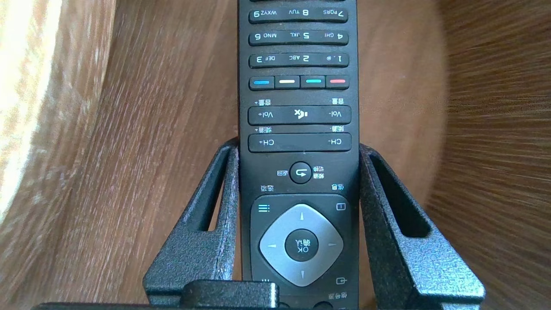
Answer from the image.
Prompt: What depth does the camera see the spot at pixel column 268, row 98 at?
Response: 4.5 in.

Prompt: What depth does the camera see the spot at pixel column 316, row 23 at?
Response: 4.3 in.

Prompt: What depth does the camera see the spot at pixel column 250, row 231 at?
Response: 4.3 in.

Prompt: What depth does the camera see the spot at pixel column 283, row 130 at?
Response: 4.5 in.

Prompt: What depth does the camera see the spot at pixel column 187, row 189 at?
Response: 6.9 in.

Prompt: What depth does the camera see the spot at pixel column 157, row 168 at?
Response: 6.8 in.

